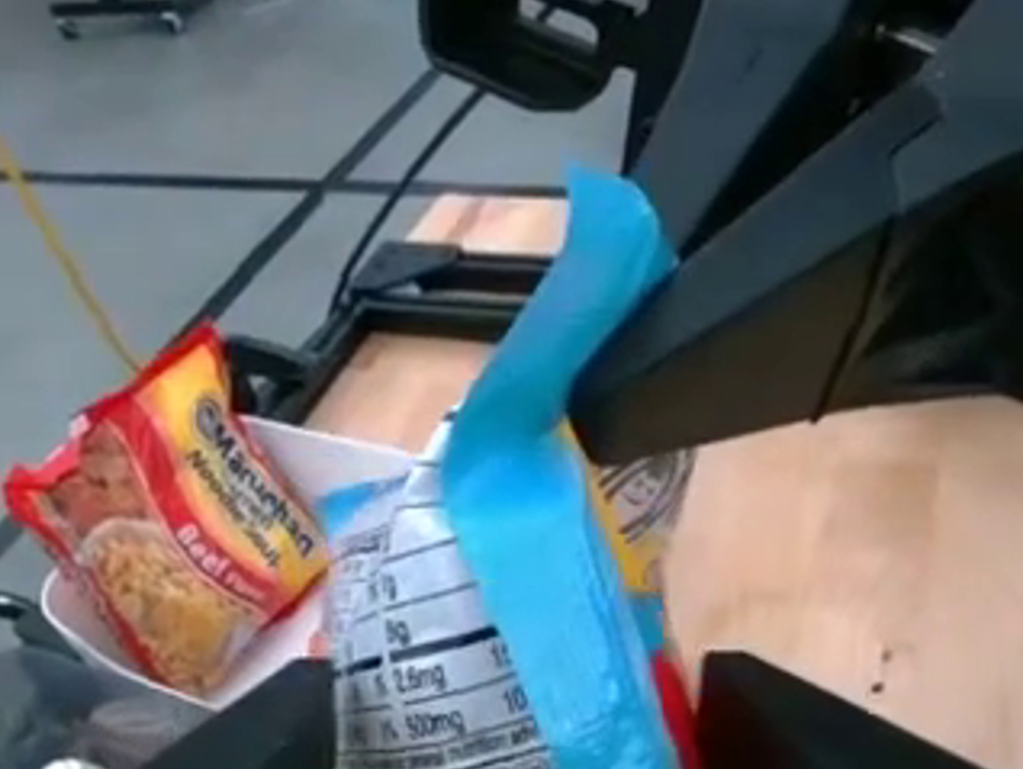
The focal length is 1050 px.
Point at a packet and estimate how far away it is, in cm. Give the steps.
Location: (159, 506)
Edges: (99, 404), (271, 620)
Span in pixels = sqrt((271 - 99)^2 + (620 - 404)^2) = 276 px
True span: about 12.3 cm
Depth = focal length * true span / span in pixels = 1050 * 12.3 / 276 = 46.8 cm
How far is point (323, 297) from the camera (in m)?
2.395
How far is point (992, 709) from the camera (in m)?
0.407
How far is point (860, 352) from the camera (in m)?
0.111
